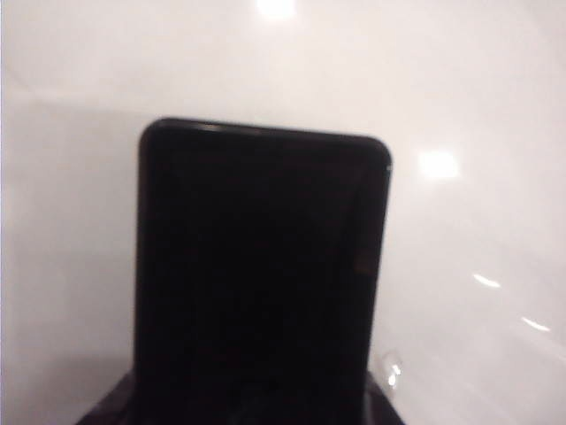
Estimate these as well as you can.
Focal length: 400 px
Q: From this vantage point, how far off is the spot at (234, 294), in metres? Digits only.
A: 0.089
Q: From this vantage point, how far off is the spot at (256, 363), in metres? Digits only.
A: 0.092
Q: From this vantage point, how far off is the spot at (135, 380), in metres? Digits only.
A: 0.083
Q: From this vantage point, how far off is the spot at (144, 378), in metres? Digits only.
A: 0.085
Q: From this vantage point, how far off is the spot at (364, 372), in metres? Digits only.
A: 0.098
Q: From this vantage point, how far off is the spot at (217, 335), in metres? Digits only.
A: 0.090
